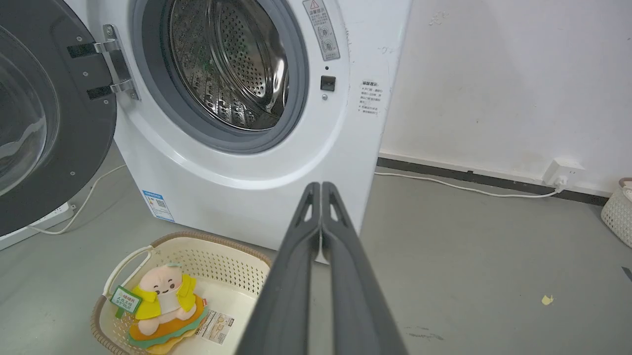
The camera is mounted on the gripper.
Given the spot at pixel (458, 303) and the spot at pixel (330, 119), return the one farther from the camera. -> the spot at pixel (458, 303)
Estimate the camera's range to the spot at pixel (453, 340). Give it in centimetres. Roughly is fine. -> 51 cm
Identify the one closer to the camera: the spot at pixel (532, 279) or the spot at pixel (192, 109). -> the spot at pixel (192, 109)
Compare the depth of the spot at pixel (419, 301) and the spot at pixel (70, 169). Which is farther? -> the spot at pixel (419, 301)
